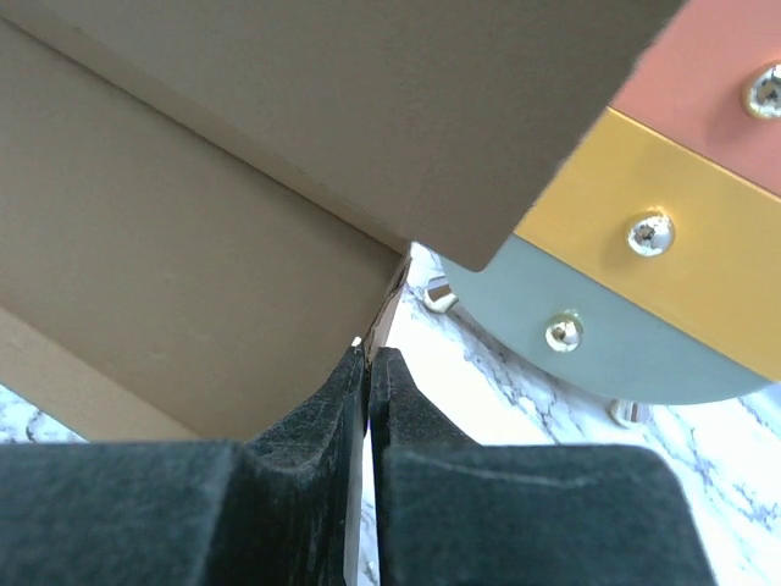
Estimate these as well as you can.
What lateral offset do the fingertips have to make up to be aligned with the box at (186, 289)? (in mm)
Approximately 72 mm to the left.
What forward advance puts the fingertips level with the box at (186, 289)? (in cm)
Something like 3.9 cm.
